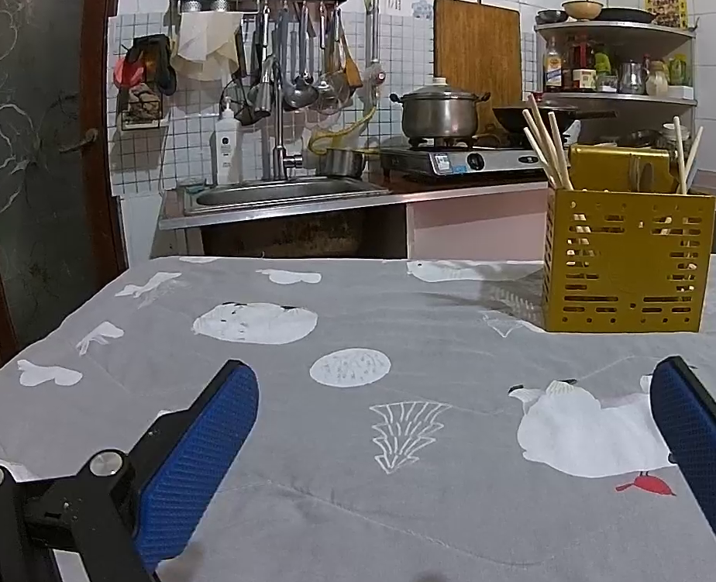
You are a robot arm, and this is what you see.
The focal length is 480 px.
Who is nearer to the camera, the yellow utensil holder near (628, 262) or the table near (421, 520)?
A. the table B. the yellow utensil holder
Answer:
A.
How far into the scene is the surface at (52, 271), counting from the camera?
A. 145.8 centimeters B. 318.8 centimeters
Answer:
A.
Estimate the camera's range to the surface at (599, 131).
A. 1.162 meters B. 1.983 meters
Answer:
B.
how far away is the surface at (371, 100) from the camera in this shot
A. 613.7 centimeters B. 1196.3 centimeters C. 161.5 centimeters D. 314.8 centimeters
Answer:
C.
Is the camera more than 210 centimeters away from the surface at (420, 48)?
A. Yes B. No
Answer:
B.
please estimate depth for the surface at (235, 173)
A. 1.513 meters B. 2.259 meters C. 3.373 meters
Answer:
A.
